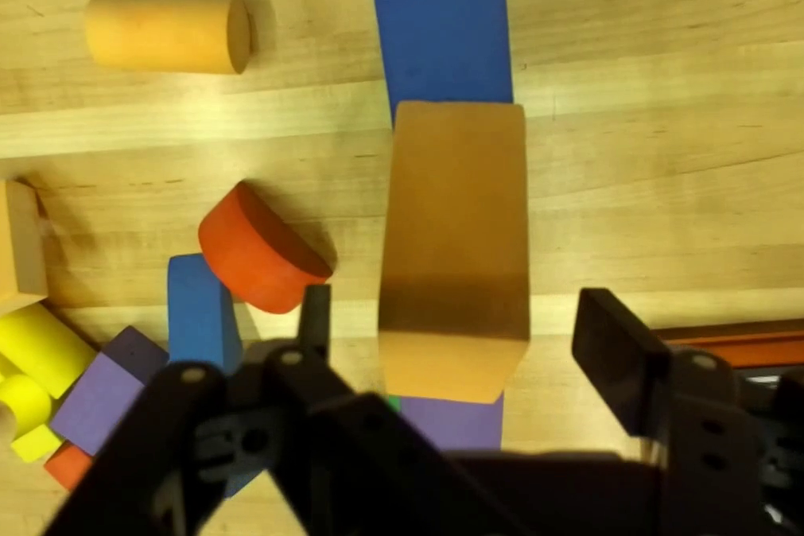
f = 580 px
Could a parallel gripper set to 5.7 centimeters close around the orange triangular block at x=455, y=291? yes
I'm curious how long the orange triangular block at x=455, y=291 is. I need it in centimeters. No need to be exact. 9 centimeters
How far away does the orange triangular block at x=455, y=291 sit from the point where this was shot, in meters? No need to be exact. 0.15 meters
